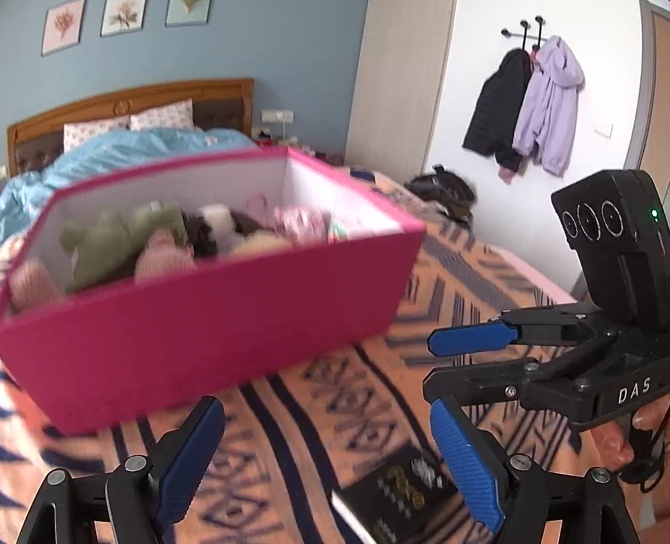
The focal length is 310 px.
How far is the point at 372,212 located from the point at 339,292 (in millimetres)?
96

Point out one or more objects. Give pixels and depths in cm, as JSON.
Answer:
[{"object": "blue duvet", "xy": [124, 154], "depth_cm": 114.7}, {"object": "wooden headboard", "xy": [134, 104], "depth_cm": 148.1}, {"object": "pink open box", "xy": [205, 315], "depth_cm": 15.6}]

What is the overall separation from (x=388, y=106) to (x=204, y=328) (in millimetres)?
2280

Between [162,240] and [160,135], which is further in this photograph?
[160,135]

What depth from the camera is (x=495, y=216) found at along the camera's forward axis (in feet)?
5.039

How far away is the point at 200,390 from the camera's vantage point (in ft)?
0.608

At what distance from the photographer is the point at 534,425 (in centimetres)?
20.3

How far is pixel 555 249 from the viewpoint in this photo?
1.250m

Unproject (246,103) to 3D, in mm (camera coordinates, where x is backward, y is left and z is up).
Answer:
(-1861, 592, 1191)

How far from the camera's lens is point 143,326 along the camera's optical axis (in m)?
0.136

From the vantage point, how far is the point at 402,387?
9.02 inches

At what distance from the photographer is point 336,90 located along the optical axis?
2.197m

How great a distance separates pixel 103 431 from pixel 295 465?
137 mm

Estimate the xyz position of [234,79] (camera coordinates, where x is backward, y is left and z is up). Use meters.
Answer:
(-1.774, 0.668, 1.360)

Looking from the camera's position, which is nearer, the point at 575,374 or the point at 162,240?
the point at 575,374

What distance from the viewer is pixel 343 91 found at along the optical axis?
87.56 inches

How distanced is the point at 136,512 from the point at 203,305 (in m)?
0.119

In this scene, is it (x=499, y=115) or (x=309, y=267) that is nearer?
(x=309, y=267)
